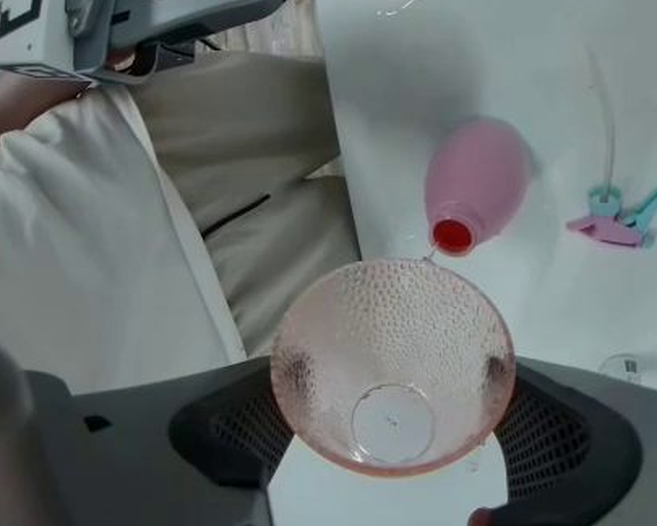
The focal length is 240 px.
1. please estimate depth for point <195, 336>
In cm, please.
22.9 cm.
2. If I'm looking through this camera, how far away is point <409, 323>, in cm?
9.2 cm.
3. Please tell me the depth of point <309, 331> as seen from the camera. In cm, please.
8.8 cm.
